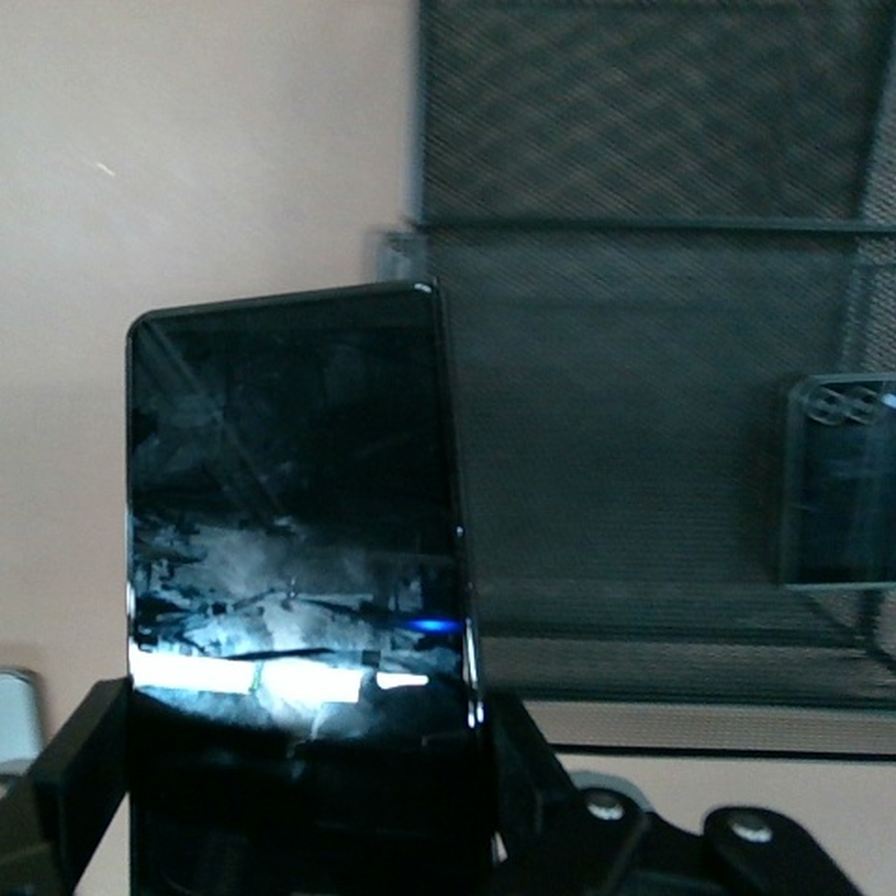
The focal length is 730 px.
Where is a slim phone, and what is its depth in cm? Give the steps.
Position in the image: (872, 482)
Opposite edges: (867, 374), (867, 583)
Size in the image = 583 - 374 = 209 px
Real size ~ 8.0 cm
Distance = focal length * real size / size in the image = 730 * 8.0 / 209 = 27.9 cm
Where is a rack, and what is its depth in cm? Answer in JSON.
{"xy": [658, 112], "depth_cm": 37.4}
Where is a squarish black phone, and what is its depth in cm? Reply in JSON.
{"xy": [299, 598], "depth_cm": 15.4}
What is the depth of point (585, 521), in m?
0.415
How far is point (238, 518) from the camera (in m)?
0.158
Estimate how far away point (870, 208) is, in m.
0.377
